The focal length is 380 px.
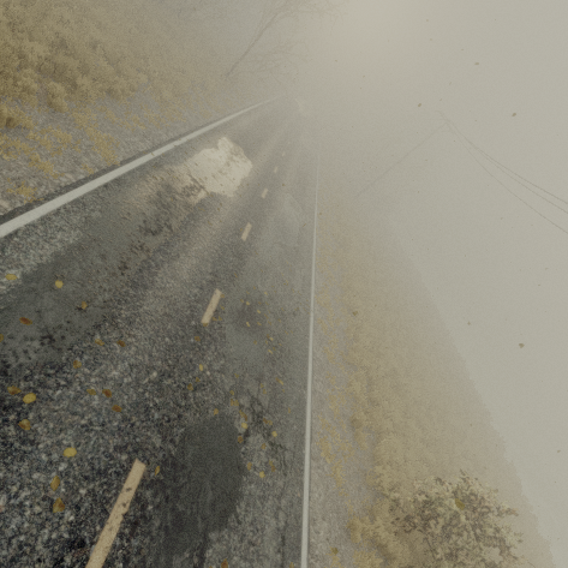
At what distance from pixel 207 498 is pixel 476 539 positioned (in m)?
6.86

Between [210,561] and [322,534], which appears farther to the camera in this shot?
[322,534]

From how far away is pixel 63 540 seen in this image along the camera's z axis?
420 centimetres

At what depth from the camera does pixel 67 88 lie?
10.6 meters

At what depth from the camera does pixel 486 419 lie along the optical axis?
2661 centimetres

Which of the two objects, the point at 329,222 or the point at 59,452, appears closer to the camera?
the point at 59,452

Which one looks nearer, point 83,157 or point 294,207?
point 83,157

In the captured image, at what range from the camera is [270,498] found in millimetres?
6899

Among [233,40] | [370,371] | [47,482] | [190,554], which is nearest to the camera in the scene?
[47,482]

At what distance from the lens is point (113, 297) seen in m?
7.03

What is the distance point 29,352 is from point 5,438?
1.23m

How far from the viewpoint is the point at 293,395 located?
378 inches

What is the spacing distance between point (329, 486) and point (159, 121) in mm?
13075

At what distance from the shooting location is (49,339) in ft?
18.5

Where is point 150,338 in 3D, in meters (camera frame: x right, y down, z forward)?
(-2.40, 1.00, 7.06)

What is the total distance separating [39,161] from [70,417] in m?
5.65

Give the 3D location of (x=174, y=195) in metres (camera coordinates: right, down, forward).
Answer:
(-3.08, -2.51, 11.23)

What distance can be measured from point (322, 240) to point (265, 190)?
4.92 metres

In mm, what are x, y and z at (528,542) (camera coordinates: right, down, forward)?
(11343, 11933, 16712)

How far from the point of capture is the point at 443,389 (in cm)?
2119

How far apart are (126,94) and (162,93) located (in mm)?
2771

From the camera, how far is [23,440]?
4.56 m

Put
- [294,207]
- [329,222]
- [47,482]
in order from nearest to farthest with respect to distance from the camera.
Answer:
1. [47,482]
2. [294,207]
3. [329,222]
